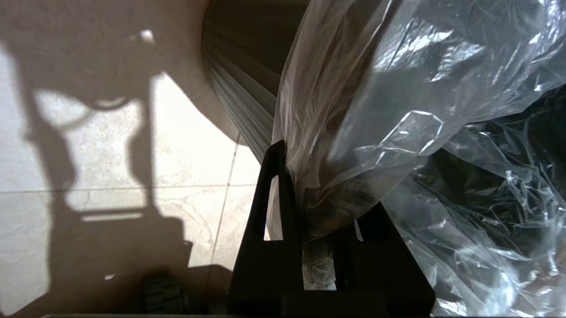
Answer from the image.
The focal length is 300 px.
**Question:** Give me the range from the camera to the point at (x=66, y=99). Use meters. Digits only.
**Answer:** 0.329

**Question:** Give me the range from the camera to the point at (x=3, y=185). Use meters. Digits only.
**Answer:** 0.347

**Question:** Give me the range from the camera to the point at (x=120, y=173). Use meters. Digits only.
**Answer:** 0.400

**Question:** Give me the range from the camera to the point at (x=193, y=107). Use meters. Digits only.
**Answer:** 0.394

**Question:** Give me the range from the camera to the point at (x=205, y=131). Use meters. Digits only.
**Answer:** 0.418

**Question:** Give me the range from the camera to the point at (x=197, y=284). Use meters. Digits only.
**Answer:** 0.586

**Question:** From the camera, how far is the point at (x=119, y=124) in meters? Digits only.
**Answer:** 0.366

